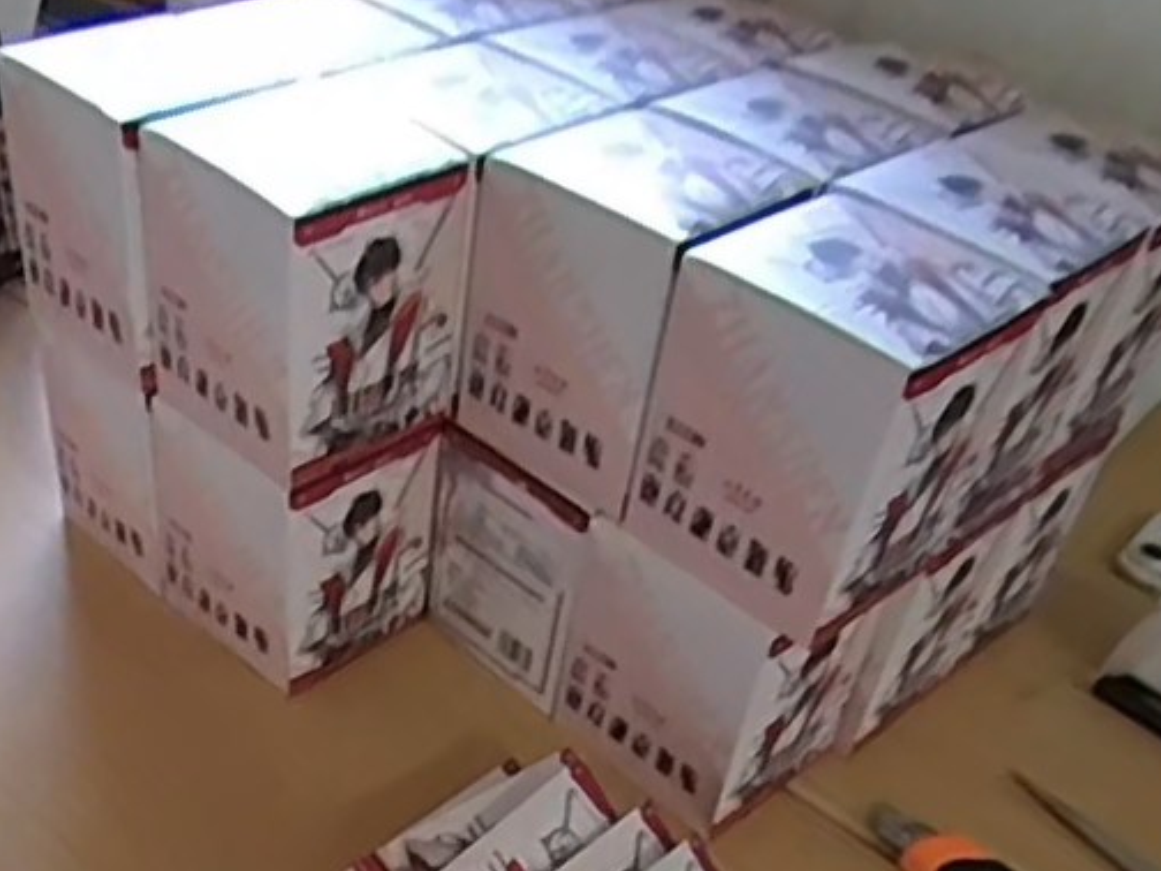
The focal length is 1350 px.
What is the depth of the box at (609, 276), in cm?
50.1
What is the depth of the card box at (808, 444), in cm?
45.3
